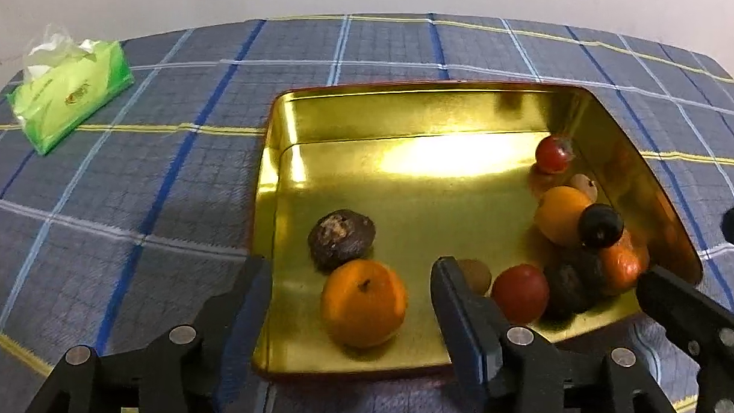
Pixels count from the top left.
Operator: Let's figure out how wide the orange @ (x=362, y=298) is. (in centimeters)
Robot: 3.9
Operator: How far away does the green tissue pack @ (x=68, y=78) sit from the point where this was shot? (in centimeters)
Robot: 27.7
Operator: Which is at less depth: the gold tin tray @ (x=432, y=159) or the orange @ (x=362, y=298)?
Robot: orange
